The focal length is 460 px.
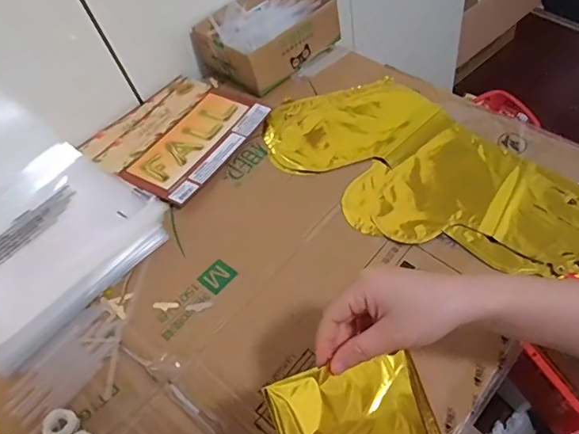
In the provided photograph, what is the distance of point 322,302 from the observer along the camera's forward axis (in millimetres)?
483

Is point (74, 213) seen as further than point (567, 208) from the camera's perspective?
Yes

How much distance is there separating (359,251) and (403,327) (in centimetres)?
20.7

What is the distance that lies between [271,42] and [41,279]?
1.354 feet

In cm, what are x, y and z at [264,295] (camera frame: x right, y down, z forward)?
(-2.3, 8.4, 50.5)

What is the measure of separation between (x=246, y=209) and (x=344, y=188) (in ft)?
0.404

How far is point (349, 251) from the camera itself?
0.513 metres

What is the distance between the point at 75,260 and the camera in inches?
22.11

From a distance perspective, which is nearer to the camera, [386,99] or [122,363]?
[122,363]

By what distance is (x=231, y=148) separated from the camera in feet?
2.070

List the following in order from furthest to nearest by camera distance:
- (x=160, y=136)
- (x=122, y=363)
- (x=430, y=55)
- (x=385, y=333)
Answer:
(x=430, y=55), (x=160, y=136), (x=122, y=363), (x=385, y=333)

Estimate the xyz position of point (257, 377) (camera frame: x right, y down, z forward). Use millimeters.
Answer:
(-28, 155, 455)

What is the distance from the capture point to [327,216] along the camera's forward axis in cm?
54.8

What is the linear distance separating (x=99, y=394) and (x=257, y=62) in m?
0.447

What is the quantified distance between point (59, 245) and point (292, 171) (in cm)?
27.7

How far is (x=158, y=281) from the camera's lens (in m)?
0.540

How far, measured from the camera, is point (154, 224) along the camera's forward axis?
57.5 cm

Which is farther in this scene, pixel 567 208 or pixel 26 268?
pixel 26 268

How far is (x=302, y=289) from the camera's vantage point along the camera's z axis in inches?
19.64

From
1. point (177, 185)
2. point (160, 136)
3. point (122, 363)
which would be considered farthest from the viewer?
point (160, 136)

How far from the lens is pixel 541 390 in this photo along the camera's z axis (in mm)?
699

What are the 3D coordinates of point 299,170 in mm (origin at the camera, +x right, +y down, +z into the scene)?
(15, -60, 599)

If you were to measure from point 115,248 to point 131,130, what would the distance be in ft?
0.659
